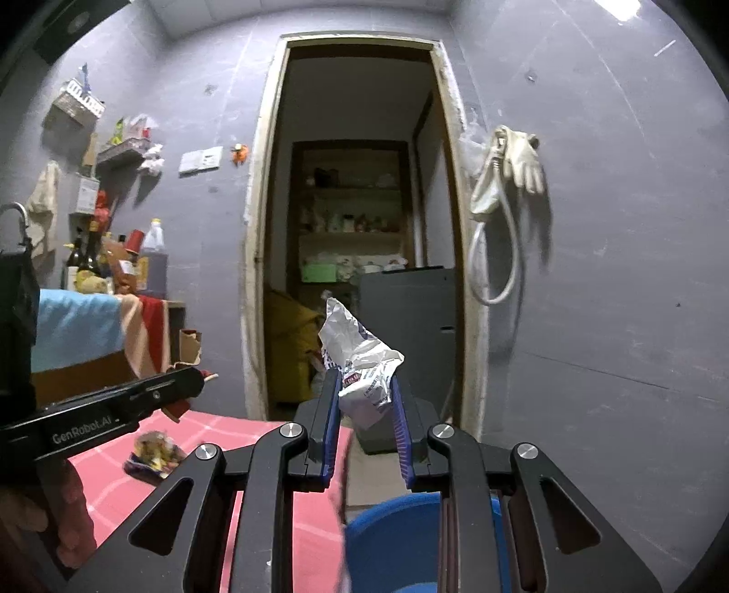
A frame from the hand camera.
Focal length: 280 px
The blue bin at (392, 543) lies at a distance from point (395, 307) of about 94.3 centimeters.
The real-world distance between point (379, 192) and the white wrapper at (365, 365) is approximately 218.8 centimeters.
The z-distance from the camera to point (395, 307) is 118.9 centimeters.
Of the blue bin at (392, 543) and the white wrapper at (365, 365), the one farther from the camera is the blue bin.
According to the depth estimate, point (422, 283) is 121.1 centimeters from the camera.
